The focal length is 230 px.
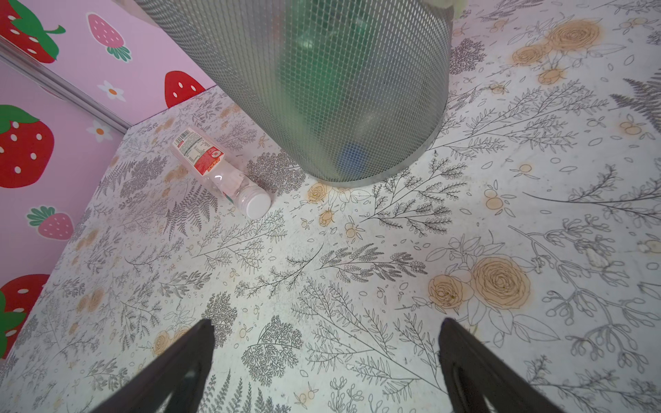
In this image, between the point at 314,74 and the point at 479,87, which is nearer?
the point at 314,74

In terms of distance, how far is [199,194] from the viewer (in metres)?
0.416

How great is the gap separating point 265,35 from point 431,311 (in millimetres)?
228

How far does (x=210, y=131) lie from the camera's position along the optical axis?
1.640 ft

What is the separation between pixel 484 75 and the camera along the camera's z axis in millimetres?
273

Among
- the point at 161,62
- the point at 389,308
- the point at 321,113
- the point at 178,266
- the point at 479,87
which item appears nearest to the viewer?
the point at 321,113

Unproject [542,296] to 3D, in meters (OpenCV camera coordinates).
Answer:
(0.162, 0.067, 0.173)

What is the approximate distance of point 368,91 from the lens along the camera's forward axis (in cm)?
17.4

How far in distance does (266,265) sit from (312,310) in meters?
0.083

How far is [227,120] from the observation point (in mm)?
488

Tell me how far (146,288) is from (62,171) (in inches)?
21.17

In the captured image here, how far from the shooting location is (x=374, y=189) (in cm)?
27.2

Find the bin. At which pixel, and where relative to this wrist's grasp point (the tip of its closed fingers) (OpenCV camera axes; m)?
(322, 89), offset (-0.002, -0.126, 0.074)

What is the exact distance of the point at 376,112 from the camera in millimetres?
193

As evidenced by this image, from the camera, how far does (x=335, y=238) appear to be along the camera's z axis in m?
0.266

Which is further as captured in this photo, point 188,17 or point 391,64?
point 391,64

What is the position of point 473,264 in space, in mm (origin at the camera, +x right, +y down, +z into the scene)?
(127, 52, 200)

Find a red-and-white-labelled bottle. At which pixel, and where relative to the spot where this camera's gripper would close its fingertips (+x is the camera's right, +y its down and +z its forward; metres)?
(218,171), offset (-0.151, -0.089, 0.232)

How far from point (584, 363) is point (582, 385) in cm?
1.2
